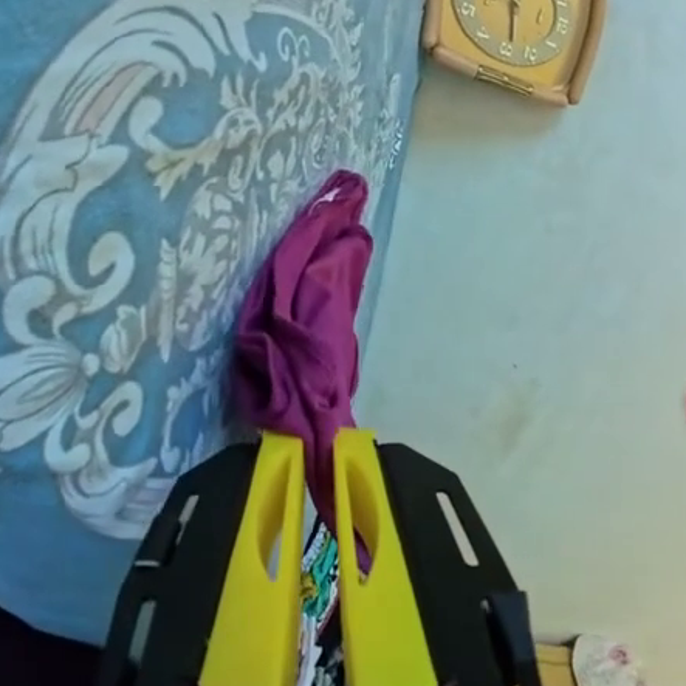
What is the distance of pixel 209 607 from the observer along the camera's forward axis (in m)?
0.06

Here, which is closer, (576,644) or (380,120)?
(380,120)

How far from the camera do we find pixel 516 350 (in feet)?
4.11

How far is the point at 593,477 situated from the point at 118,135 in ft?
5.51

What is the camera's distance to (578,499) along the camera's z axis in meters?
1.43

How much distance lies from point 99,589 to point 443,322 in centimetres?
119.2

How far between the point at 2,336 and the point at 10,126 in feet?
0.18

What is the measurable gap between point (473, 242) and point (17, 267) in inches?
45.94

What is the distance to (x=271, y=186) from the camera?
0.26 m

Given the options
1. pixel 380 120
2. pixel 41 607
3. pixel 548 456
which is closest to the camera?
pixel 41 607

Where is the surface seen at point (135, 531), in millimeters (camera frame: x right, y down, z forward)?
(-92, 79, 163)

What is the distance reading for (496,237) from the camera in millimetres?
1130

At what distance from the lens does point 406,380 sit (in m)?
1.37

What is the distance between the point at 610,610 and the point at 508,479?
1136 millimetres

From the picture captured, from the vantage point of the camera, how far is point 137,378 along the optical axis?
151mm

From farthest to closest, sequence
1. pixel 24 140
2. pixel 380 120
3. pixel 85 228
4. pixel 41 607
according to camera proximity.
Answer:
pixel 380 120
pixel 41 607
pixel 85 228
pixel 24 140

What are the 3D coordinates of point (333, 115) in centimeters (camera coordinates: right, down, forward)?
(-0.6, -20.3, 36.6)

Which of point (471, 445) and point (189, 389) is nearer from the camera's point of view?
point (189, 389)

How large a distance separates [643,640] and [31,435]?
2.92 metres

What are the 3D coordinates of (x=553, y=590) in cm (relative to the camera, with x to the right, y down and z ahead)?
(102.4, 110.9, 167.6)

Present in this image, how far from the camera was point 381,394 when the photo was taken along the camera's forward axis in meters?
1.41

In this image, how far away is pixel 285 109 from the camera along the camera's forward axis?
23.8 centimetres

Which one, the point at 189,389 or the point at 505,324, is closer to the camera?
the point at 189,389
